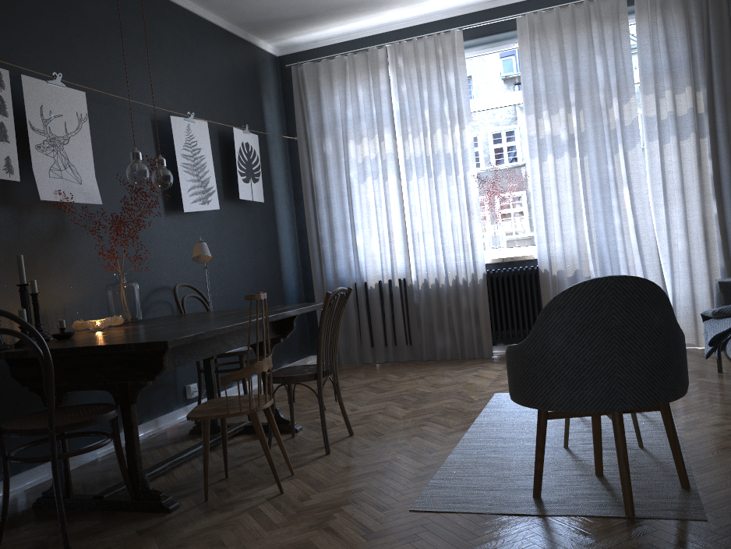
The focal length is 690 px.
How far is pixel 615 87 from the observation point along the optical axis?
546 centimetres

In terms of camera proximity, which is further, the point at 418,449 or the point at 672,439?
the point at 418,449

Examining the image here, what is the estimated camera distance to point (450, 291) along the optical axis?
593cm

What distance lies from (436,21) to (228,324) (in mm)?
4033

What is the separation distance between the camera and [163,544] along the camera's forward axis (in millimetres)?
2474

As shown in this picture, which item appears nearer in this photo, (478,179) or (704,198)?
(704,198)

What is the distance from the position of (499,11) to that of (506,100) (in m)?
0.74

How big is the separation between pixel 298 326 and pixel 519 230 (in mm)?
2201

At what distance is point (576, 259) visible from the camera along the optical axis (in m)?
5.61

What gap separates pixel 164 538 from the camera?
253cm

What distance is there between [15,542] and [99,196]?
1.98 meters

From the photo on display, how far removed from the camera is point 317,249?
20.9 feet

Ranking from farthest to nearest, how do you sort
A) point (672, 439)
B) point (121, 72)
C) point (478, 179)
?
point (478, 179)
point (121, 72)
point (672, 439)

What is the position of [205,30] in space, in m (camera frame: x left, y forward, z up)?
(1.25, 5.41, 1.91)

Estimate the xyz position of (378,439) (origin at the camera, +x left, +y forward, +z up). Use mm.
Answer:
(-67, 3616, -866)

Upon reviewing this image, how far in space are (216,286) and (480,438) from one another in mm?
2573

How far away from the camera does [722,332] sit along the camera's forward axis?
3.66m

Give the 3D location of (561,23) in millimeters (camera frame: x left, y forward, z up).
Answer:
(-1559, 5546, 1999)

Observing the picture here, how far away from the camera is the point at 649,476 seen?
2.65m

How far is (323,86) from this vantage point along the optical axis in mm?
6300

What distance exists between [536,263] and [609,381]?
3676 millimetres

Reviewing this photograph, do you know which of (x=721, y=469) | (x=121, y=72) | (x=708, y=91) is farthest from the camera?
(x=708, y=91)

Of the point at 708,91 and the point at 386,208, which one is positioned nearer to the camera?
the point at 708,91
